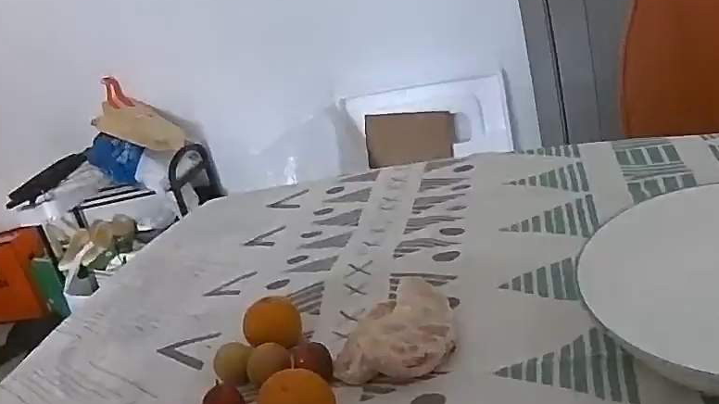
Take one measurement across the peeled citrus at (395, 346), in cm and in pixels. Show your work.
True span: about 7.9 cm
Edge pixels: (352, 385), (449, 299)
Span in pixels = sqrt((449 - 352)^2 + (385 - 299)^2) = 130 px
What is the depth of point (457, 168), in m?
0.646
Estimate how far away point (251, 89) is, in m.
1.915
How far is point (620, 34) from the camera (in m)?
1.658
